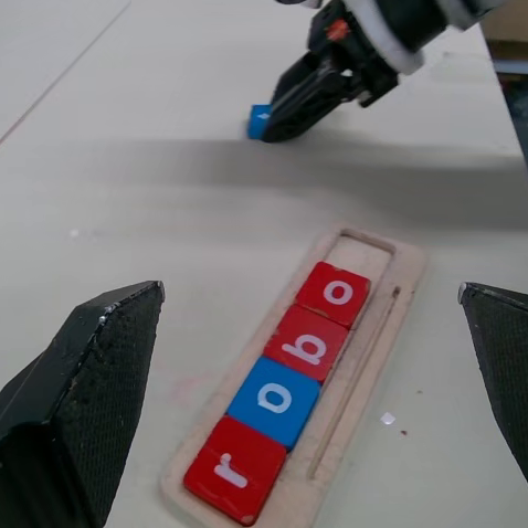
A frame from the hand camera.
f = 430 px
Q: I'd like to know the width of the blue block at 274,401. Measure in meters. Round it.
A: About 0.03 meters, judging by the image.
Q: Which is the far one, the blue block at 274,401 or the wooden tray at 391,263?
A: Looks like the wooden tray.
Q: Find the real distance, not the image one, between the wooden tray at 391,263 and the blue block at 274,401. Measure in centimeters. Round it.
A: About 10 centimeters apart.
